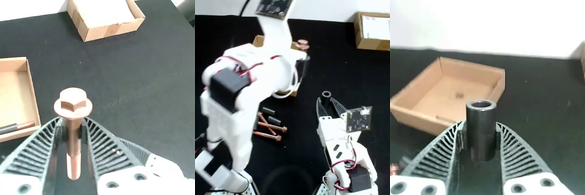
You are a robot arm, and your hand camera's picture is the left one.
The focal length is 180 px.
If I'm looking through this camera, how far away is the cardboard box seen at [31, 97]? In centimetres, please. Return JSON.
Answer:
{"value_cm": 38.9}
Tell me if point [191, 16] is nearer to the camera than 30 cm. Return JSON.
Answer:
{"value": false}
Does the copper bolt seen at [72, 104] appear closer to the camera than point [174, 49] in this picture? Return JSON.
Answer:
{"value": true}
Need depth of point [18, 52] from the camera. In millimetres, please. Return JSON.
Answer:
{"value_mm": 429}
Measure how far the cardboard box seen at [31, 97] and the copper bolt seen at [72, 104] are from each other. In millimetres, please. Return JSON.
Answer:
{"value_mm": 308}
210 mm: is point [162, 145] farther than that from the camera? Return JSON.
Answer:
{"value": true}
